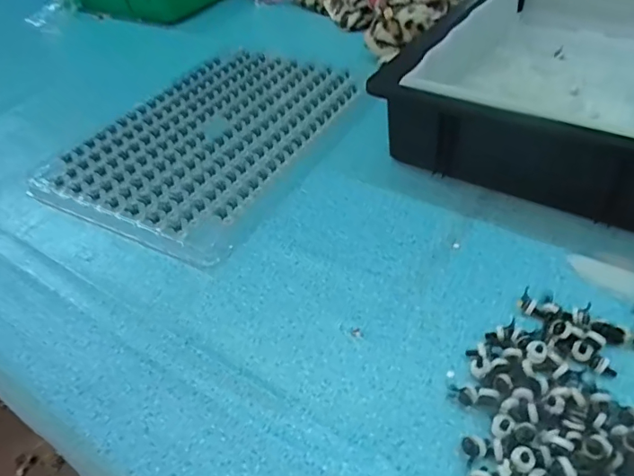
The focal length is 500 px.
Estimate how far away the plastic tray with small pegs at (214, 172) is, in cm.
59.6
